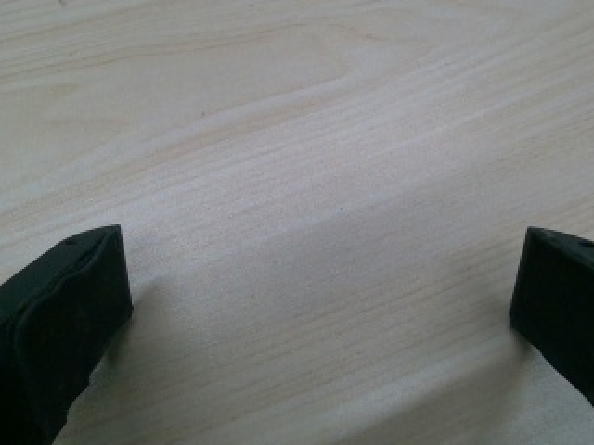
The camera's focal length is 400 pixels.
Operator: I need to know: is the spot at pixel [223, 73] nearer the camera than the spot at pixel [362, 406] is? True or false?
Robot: False.
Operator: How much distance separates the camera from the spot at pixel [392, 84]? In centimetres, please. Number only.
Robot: 13.2
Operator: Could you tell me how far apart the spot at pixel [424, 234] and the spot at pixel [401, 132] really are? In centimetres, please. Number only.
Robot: 3.4
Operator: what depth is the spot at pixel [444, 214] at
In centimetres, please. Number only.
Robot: 11.1
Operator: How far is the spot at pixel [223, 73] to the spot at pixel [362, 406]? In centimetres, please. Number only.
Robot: 10.8
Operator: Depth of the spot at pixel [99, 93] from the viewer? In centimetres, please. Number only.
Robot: 12.9
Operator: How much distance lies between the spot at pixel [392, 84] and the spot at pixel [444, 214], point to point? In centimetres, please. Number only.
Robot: 4.8
